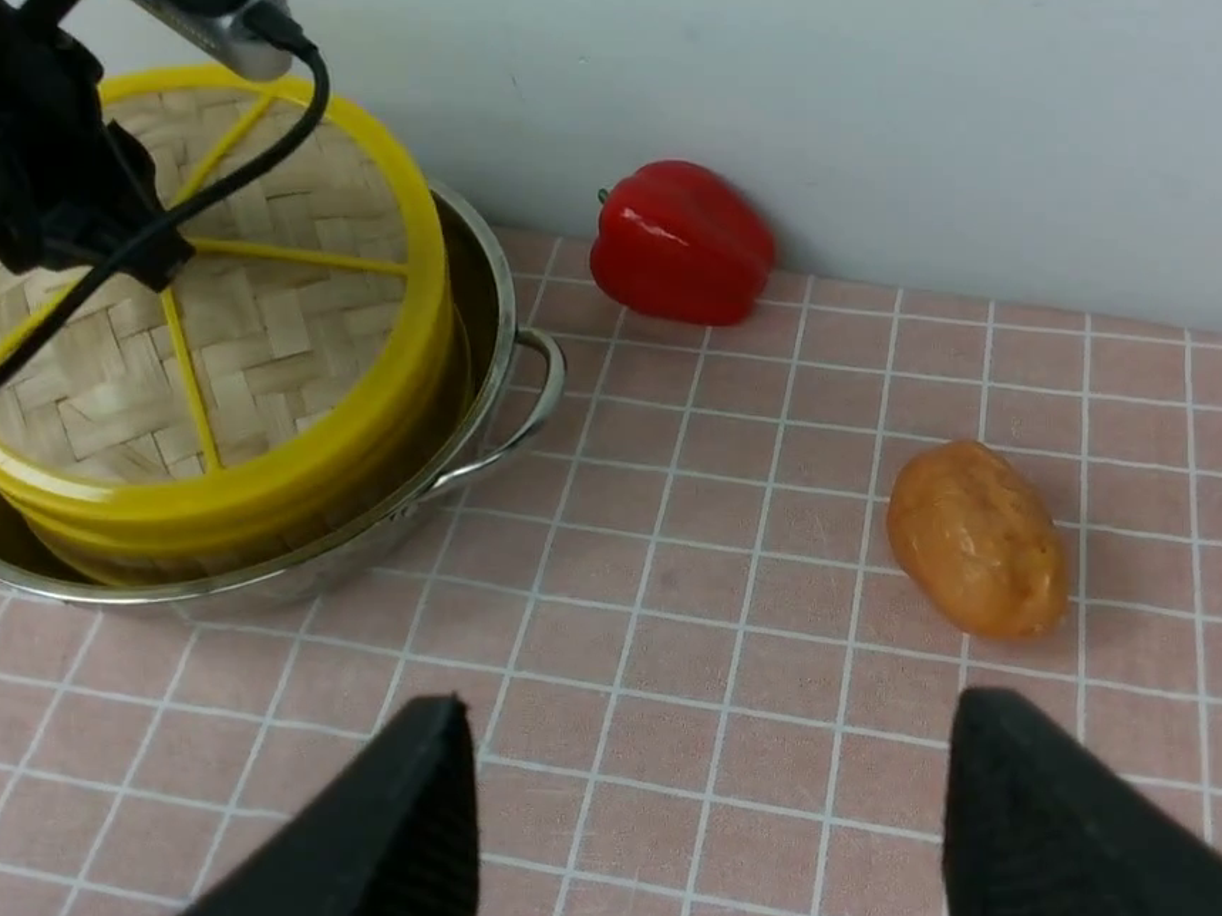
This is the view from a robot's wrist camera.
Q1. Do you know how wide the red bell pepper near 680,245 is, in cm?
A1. 9.4 cm

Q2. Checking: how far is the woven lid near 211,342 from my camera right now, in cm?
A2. 55.9 cm

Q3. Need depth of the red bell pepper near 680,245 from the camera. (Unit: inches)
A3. 25.2 in

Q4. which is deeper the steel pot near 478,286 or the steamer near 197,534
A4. The steel pot

